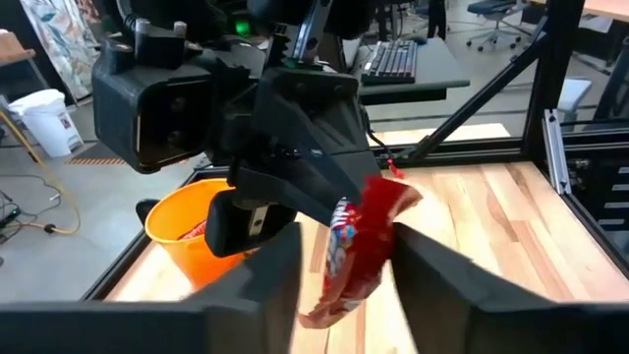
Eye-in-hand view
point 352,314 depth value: 0.407 m
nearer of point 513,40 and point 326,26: point 326,26
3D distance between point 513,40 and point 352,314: 5.230 m
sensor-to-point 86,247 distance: 2.038 m
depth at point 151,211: 0.467 m
